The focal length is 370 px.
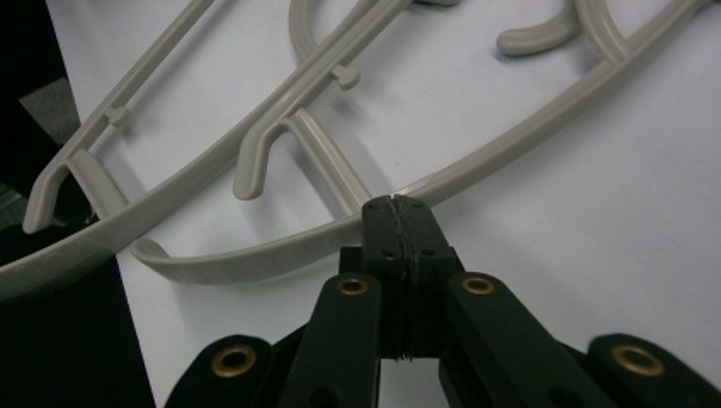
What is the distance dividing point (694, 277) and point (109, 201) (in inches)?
7.46

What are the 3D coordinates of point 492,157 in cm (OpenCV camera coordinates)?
(4.1, -1.4, 11.3)

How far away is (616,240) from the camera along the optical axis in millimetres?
107

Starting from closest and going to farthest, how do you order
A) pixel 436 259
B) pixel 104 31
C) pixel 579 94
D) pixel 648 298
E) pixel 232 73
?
pixel 436 259
pixel 648 298
pixel 579 94
pixel 232 73
pixel 104 31

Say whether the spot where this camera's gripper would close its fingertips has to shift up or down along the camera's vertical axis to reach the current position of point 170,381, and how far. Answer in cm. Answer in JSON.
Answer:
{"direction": "down", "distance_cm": 4.5}

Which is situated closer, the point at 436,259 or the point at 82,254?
the point at 436,259

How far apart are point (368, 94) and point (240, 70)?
6.9 cm

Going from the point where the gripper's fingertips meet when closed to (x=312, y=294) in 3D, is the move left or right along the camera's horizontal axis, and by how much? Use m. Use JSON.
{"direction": "left", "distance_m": 0.021}

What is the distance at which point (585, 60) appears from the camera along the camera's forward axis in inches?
5.44

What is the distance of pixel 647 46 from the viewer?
0.430ft

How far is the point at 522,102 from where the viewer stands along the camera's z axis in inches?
5.33

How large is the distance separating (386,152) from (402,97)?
0.087 feet

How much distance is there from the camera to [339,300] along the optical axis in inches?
2.44

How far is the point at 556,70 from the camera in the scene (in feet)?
0.455

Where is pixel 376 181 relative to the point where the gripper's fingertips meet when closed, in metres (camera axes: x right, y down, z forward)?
(-0.003, -0.015, 0.021)

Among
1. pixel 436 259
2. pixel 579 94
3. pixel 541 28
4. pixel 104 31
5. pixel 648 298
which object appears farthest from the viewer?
pixel 104 31

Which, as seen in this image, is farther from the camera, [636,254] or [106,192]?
[106,192]

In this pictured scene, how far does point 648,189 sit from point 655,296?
3.3 centimetres

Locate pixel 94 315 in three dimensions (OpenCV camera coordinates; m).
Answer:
(-0.099, 0.042, 0.136)

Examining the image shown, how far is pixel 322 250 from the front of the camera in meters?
0.098

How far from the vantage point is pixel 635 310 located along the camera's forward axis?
9.8 cm

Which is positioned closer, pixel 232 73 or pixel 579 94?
pixel 579 94

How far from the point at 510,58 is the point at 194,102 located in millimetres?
142

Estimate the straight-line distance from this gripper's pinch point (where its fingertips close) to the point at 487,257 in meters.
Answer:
0.031

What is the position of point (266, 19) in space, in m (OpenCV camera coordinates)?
(-0.049, -0.097, 0.193)

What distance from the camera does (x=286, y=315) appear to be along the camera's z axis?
9.6 centimetres
